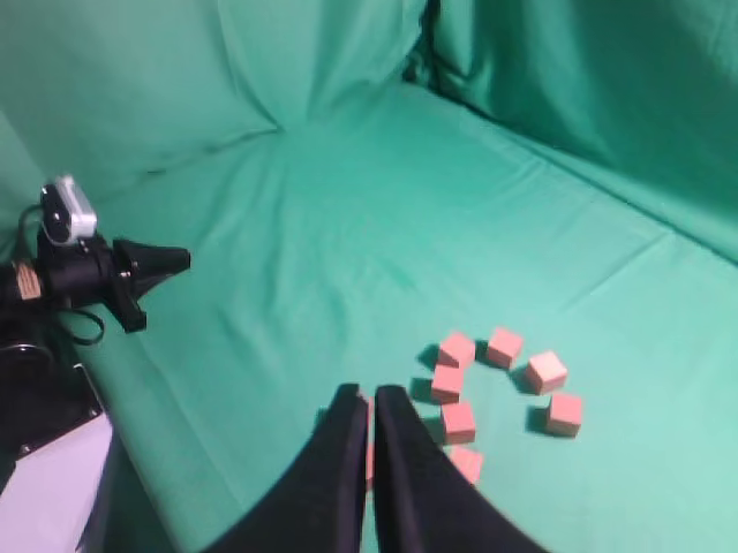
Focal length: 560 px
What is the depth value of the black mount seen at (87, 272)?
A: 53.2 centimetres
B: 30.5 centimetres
A

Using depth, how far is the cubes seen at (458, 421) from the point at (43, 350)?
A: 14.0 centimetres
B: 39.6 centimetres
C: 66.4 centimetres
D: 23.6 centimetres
B

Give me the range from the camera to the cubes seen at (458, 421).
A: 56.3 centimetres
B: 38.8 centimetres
A

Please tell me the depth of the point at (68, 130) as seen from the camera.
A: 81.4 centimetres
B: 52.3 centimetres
A

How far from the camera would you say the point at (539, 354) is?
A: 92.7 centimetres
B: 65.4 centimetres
B

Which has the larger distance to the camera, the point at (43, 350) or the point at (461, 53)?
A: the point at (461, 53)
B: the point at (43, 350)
A

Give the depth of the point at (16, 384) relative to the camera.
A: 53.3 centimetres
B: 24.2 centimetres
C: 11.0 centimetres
A

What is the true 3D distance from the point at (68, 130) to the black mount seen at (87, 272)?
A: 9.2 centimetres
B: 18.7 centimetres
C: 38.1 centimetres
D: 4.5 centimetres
C

